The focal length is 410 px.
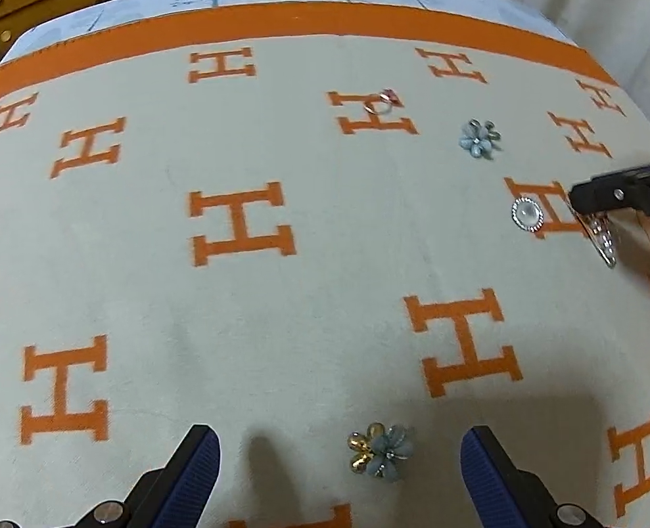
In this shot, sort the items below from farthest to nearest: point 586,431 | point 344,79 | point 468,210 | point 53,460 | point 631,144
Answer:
point 631,144 → point 344,79 → point 468,210 → point 586,431 → point 53,460

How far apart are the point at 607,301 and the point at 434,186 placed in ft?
0.378

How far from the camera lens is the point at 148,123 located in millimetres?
220

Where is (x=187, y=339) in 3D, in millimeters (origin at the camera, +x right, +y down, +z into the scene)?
(-55, 29, 154)

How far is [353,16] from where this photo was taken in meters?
0.317

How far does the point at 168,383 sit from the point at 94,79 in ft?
0.807

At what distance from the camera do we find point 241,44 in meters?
0.275

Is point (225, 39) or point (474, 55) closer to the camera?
point (225, 39)

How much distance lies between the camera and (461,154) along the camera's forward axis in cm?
22.6

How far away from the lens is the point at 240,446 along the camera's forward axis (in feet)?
0.440

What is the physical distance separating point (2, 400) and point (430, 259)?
8.21 inches

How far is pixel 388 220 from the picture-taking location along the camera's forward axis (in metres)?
0.192

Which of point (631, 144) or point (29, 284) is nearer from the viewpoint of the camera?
point (29, 284)

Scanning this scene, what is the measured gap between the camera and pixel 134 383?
142mm

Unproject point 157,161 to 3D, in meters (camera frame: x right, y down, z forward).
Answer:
(-0.090, -0.058, 0.203)

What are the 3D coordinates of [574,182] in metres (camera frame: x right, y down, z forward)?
(0.164, -0.061, 0.230)

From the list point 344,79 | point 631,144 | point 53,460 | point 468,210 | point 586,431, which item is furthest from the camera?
point 631,144

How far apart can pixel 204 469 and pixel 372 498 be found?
0.066 meters

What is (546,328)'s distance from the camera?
0.170 m

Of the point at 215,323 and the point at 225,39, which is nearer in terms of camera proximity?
the point at 215,323

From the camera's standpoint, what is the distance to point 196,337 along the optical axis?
15.4 cm

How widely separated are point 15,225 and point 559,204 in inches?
12.42

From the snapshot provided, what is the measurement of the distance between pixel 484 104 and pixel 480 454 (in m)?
0.247
